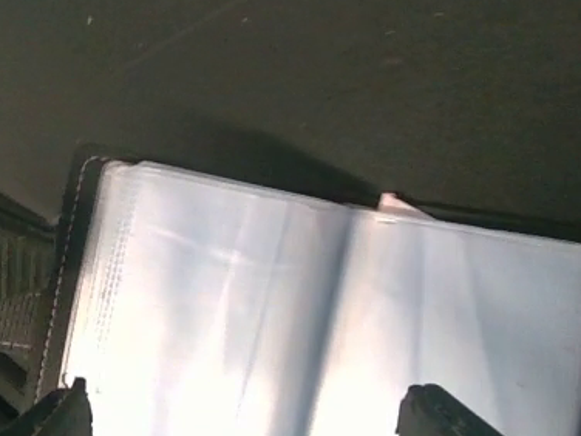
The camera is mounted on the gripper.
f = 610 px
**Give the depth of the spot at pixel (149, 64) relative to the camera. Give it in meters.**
Estimated at 0.22m.

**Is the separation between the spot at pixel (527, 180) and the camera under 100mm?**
no

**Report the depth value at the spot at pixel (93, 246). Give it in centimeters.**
Roughly 16cm.

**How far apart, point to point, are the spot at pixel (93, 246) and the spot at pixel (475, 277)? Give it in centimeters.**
They're about 10cm apart.

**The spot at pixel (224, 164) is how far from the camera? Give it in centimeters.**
Around 20cm.

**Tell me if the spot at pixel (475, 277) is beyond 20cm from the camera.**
no

